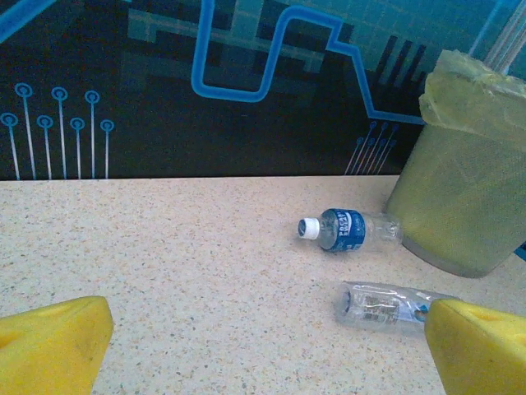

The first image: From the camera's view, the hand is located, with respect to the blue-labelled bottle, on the left.
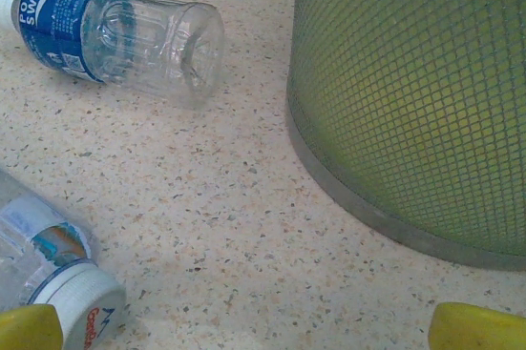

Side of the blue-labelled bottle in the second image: left.
